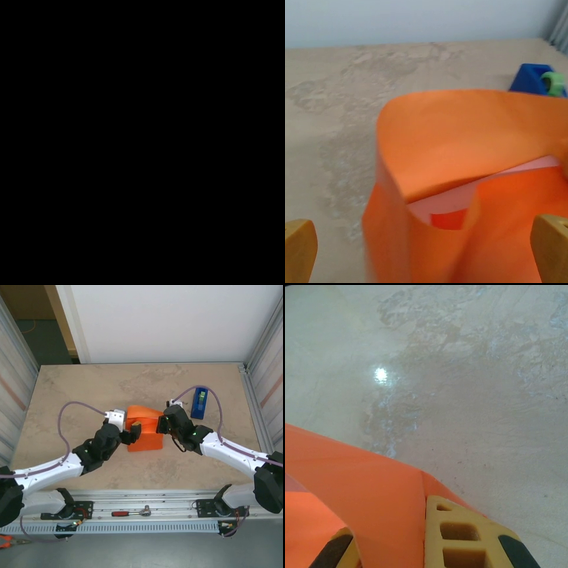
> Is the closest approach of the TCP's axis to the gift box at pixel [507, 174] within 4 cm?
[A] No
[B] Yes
A
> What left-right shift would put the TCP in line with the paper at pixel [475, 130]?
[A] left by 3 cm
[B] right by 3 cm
B
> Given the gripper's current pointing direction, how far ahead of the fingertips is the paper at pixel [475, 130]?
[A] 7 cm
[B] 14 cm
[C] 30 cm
A
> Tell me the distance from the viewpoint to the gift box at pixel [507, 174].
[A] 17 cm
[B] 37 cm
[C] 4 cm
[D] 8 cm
A
